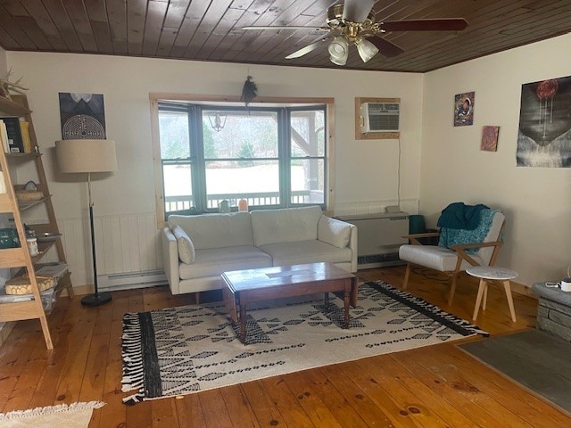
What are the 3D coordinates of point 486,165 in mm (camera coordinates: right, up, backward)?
(2141, 518, -4402)

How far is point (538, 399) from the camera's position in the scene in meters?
2.34

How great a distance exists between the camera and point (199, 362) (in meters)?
2.79

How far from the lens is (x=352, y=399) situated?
236 cm

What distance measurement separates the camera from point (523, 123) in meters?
3.95

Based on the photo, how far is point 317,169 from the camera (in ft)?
16.9

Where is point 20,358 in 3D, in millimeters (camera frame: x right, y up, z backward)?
(-1846, -1012, -2887)

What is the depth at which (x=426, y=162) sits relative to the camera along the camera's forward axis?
534 centimetres

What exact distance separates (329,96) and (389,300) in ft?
8.11

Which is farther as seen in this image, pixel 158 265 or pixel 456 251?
pixel 158 265

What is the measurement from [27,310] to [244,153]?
109 inches

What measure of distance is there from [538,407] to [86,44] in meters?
4.30

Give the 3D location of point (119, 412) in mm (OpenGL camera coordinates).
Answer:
(-907, -1087, -2266)

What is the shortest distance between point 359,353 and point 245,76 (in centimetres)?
316

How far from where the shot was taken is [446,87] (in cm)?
489

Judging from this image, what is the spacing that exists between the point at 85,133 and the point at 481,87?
4108 mm

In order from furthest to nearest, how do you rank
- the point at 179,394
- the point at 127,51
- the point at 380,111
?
the point at 380,111 → the point at 127,51 → the point at 179,394

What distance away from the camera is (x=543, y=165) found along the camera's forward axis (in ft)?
12.4

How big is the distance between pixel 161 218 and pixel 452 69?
3.70 metres

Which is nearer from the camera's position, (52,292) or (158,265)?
(52,292)

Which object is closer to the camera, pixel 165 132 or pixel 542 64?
pixel 542 64

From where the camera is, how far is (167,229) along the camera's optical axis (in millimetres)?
4070

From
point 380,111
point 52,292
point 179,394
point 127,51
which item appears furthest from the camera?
point 380,111
